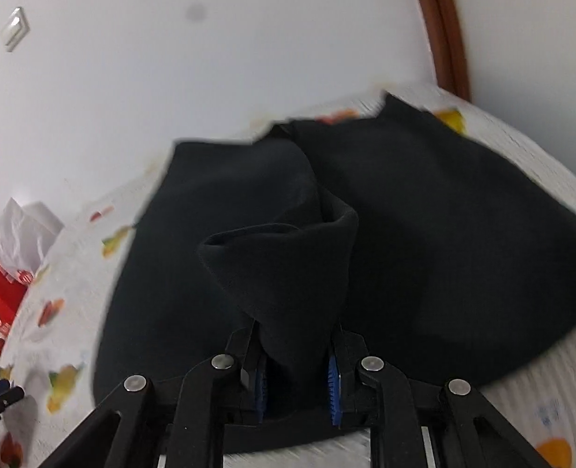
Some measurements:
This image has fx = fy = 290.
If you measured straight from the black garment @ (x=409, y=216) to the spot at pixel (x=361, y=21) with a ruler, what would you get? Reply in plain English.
Measured point to point, the black garment @ (x=409, y=216) and the spot at pixel (x=361, y=21) are 44.8 centimeters apart.
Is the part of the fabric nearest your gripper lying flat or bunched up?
It is bunched up and raised above the rest of the fabric.
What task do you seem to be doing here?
I seem to be folding or arranging a black garment.
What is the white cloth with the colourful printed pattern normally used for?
Covering a table
